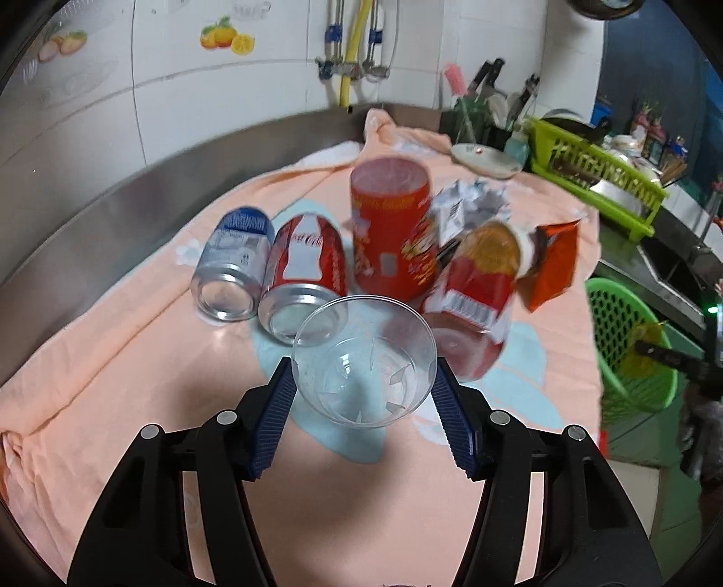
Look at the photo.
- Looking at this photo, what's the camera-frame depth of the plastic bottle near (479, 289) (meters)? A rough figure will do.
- 0.18 meters
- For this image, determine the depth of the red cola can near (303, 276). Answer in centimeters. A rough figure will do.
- 19 centimeters
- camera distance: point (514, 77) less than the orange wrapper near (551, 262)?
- No
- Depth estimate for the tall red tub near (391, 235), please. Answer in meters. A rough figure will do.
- 0.19 meters
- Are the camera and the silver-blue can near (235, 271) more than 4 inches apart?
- Yes
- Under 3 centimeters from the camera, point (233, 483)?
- No
